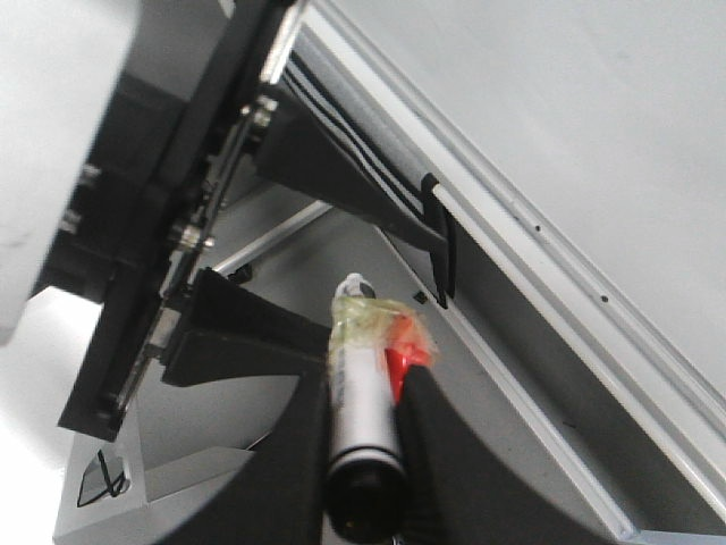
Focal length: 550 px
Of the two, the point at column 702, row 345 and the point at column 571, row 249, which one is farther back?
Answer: I think the point at column 571, row 249.
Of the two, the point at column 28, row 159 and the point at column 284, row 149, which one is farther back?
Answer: I think the point at column 284, row 149.
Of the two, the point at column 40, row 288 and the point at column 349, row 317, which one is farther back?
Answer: I think the point at column 40, row 288.
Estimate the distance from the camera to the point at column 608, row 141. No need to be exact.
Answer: Maybe 0.20 m.
